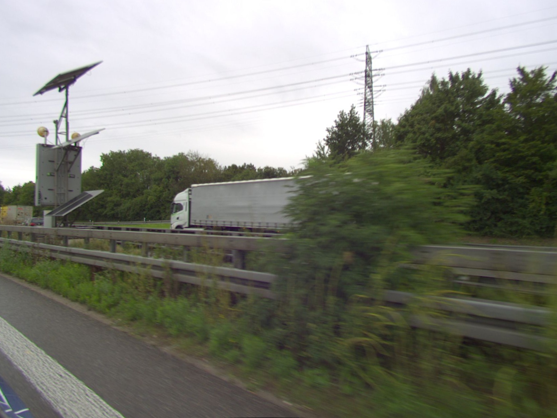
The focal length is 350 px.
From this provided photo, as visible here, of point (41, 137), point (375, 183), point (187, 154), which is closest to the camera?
point (375, 183)

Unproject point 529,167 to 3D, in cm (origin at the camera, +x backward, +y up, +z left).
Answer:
(-2325, 265, -1645)

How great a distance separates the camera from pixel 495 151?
2330cm

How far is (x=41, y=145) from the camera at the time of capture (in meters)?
11.5

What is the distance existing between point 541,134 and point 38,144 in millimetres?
26200

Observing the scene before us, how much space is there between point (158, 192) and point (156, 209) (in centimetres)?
345

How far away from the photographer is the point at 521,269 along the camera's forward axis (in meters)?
2.53

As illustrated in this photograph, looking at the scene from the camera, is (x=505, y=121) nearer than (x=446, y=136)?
Yes

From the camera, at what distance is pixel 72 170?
1235 centimetres

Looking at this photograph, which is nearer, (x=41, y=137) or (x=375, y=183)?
(x=375, y=183)

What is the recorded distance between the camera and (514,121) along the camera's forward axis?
22.7 m

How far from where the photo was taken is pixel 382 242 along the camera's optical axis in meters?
3.56

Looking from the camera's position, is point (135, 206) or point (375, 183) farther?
point (135, 206)

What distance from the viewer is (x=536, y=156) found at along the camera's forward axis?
21.3m

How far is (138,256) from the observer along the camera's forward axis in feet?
27.8

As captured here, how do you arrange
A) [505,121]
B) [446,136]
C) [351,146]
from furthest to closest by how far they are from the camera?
[351,146], [446,136], [505,121]

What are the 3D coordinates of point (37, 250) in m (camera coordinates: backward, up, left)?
(-8.84, -1.05, 6.27)

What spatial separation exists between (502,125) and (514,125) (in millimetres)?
733

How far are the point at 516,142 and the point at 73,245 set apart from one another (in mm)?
24174

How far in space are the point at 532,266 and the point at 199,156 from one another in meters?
67.4

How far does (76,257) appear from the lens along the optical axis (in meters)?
7.82

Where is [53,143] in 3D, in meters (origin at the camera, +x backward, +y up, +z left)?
(-11.70, 2.18, 7.72)

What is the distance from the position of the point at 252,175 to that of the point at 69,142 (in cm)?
5332
